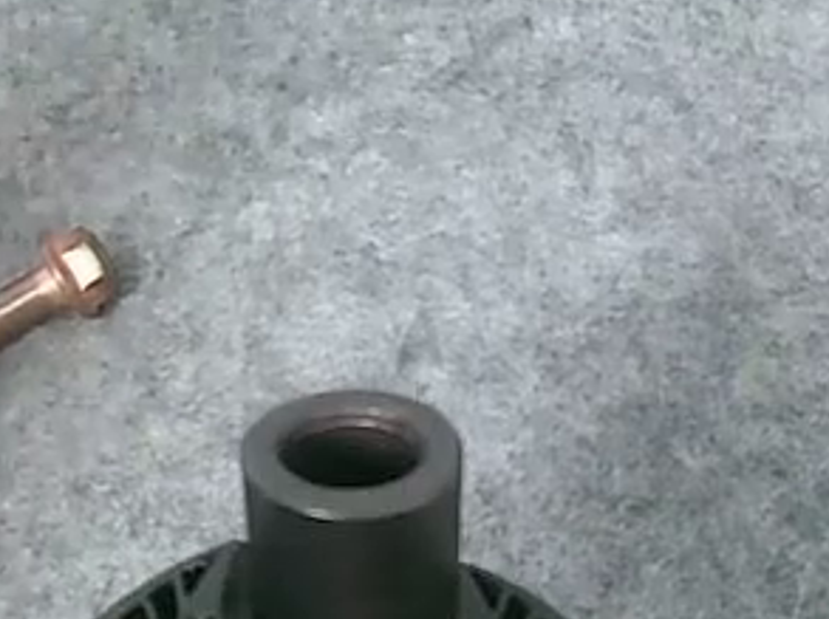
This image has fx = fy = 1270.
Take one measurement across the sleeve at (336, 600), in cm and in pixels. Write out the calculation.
True size ≈ 2.0 cm
Opposite edges: (247, 597), (456, 605)
Apparent size = sqrt((456 - 247)^2 + (605 - 597)^2) = 209 px
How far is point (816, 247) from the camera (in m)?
0.254
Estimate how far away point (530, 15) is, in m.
0.285
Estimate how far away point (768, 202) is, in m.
0.259
